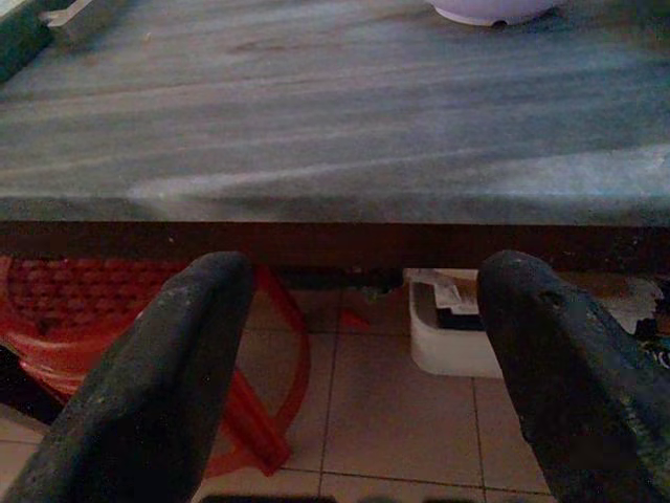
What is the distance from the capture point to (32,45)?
0.843 ft

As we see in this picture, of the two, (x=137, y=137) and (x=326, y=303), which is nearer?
(x=137, y=137)

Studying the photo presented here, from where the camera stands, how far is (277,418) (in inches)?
28.21

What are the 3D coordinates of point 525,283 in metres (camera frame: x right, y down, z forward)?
(0.037, 0.006, 0.084)

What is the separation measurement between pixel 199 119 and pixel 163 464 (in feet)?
0.555

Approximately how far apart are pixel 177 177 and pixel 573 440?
0.160 meters

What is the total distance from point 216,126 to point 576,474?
18.3cm

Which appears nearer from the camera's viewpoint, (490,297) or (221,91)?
(490,297)

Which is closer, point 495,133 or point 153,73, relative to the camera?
point 495,133

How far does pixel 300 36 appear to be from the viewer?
0.242 m

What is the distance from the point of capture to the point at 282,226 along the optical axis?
0.174 meters

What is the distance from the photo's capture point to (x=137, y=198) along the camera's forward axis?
172 millimetres

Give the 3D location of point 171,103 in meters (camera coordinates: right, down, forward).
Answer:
(-0.083, -0.073, 0.210)

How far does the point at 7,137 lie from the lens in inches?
8.05

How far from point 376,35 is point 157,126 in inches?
5.02

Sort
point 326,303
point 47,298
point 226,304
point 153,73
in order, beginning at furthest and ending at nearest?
point 326,303, point 47,298, point 153,73, point 226,304

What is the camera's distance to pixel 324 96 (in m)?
0.200

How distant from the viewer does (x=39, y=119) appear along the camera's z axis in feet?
0.697

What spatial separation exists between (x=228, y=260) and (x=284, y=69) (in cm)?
15.9

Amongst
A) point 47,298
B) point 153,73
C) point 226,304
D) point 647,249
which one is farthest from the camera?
point 47,298

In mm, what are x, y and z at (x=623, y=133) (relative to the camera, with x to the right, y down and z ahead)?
(112, -46, 166)

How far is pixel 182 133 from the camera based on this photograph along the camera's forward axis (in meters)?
0.193

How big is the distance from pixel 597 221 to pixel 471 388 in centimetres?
75.2
